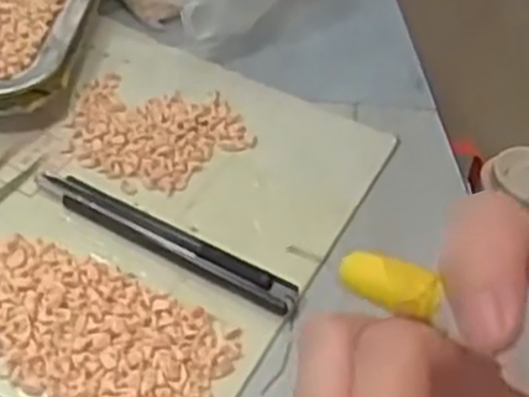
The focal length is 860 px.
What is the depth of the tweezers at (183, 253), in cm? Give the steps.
Edge pixels: (38, 176), (296, 306)
Actual size across the view: about 13.2 cm
Size in pixels = sqrt((296 - 38)^2 + (306 - 176)^2) = 289 px
Distance = focal length * actual size / size in pixels = 860 * 13.2 / 289 = 39.3 cm
